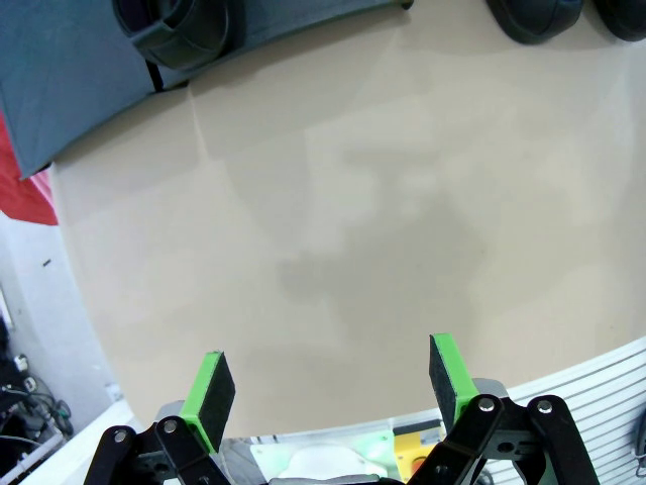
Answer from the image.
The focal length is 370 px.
[INFO] camera range to the stand near [82, 71]: 26 centimeters.
[INFO] distance from the stand near [82, 71] to the point at [137, 368]: 35 centimeters.
[INFO] the point at [81, 231] z-depth: 38 centimeters.
[INFO] depth to the point at [37, 366]: 172 centimeters.
[INFO] camera depth of the point at [383, 290]: 33 centimeters.
[INFO] viewer distance to the point at [601, 333]: 30 centimeters.
[INFO] depth of the point at [137, 368]: 40 centimeters.
